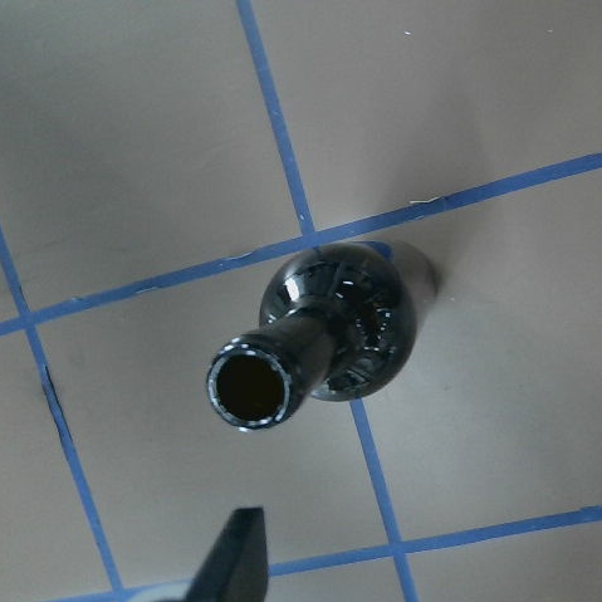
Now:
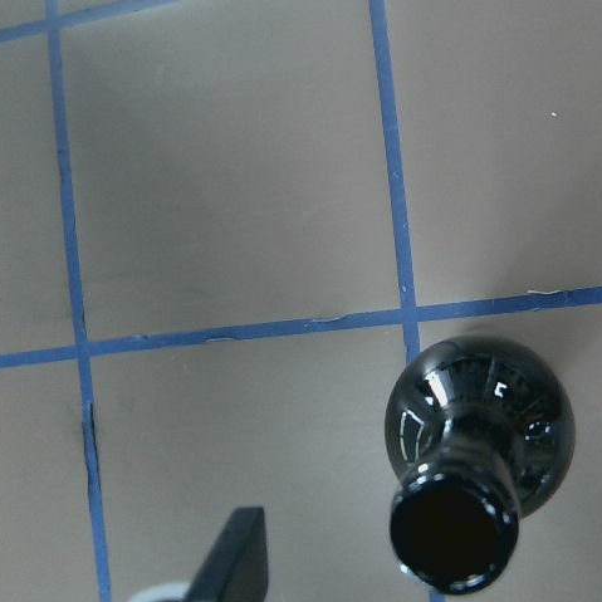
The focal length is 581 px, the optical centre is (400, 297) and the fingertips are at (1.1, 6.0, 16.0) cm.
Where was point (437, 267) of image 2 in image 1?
[328, 192]
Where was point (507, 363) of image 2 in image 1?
[354, 266]
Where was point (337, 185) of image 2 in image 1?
[223, 130]
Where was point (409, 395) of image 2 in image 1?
[272, 302]
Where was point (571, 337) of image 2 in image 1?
[454, 237]
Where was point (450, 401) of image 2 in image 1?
[299, 298]
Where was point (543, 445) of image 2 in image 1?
[387, 326]
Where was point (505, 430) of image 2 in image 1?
[343, 317]
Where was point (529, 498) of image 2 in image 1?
[385, 366]
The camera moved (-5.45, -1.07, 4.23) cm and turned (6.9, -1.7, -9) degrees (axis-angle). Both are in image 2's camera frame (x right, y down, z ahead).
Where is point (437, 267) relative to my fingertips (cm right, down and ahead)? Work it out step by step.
Match in image 1: (328, 192)
Lens distortion: small
Corrected for the turn = (328, 192) rotated by (-6.9, 1.7, 9) degrees = (358, 255)
Disparity in x = 358 - 437 = -79 px
Pixels from centre = 358 - 400 = -42 px
Depth = (focal length · move right - pixels from centre · move ahead) / disparity = (581 · (-5.45) - (-42) · 4.23) / (-79) = (-3166.45 - (-177.66)) / (-79) = -2988.79 / (-79) = 37.8 cm
Right of the camera = (x - centre x) · depth / focal length = (437 - 400) · 37.8 / 581 = 2.4 cm
Down from the camera = (y - centre y) · depth / focal length = (267 - 297) · 37.8 / 581 = -2.0 cm
Offset = (right, down, depth) - fingertips = (2.4, -2.0, 37.8) - (1.1, 6.0, 16.0) = (1.3, -8.0, 21.8) cm
Would closing now pinch that exact spot? no
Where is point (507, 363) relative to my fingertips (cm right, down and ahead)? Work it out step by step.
Match in image 1: (354, 266)
Lens distortion: small
Corrected for the turn = (354, 266) rotated by (-6.9, 1.7, 9) degrees = (371, 330)
Disparity in x = 371 - 507 = -136 px
Pixels from centre = 371 - 400 = -29 px
Depth = (focal length · move right - pixels from centre · move ahead) / disparity = (581 · (-5.45) - (-29) · 4.23) / (-136) = (-3166.45 - (-122.67)) / (-136) = -3043.78 / (-136) = 22.4 cm
Right of the camera = (x - centre x) · depth / focal length = (507 - 400) · 22.4 / 581 = 4.1 cm
Down from the camera = (y - centre y) · depth / focal length = (363 - 297) · 22.4 / 581 = 2.5 cm
Offset = (right, down, depth) - fingertips = (4.1, 2.5, 22.4) - (1.1, 6.0, 16.0) = (3.0, -3.5, 6.4) cm
Would closing now pinch that exact spot? no
